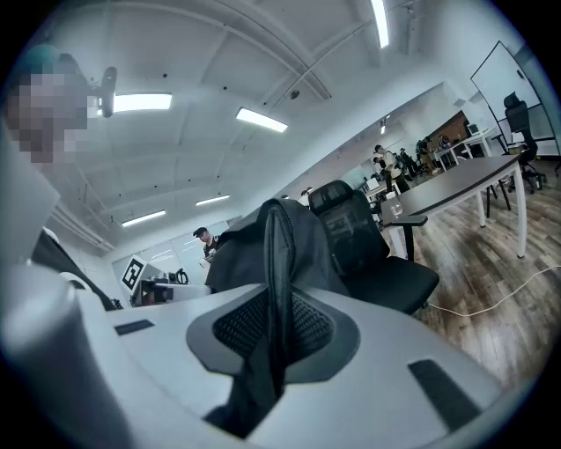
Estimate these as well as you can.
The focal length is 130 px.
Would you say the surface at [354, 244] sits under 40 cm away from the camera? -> Nope
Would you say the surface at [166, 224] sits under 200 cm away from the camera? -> Nope
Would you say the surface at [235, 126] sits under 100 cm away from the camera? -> Nope
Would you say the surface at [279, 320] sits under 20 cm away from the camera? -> Yep
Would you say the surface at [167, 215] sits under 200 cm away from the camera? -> Nope
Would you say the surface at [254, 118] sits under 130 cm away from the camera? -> Nope
